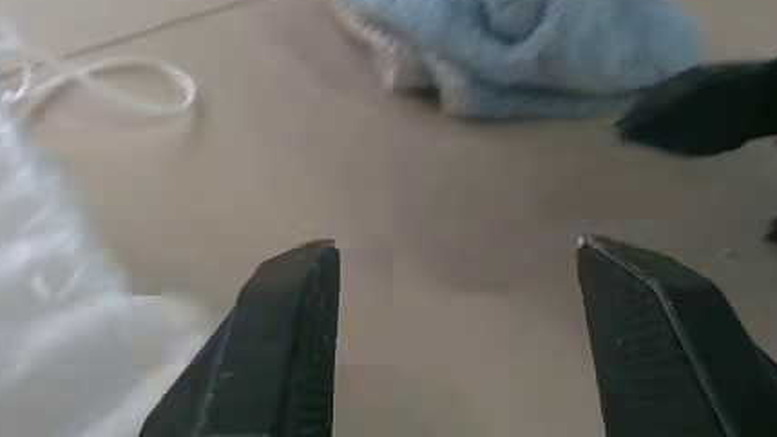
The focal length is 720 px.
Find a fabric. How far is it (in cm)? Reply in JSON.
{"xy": [515, 15], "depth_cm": 26.1}
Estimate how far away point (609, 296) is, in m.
0.091
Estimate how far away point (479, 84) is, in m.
0.266
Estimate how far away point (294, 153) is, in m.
0.236
